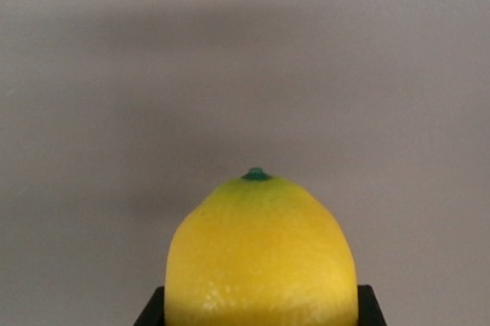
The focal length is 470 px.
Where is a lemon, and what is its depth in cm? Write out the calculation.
Position in the image: (261, 279)
Edge pixels: (165, 296), (355, 296)
Span in pixels = 355 - 165 = 190 px
Actual span ≈ 5.4 cm
Depth = focal length · actual span / span in pixels = 470 · 5.4 / 190 = 13.4 cm
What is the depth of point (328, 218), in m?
0.15
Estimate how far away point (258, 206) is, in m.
0.14
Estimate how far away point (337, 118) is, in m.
0.34
